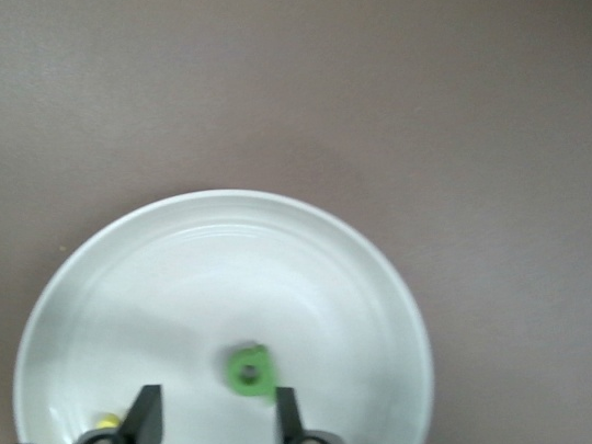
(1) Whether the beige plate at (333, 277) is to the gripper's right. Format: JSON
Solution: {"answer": true}
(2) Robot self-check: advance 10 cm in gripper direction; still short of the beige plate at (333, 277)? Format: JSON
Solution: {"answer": false}
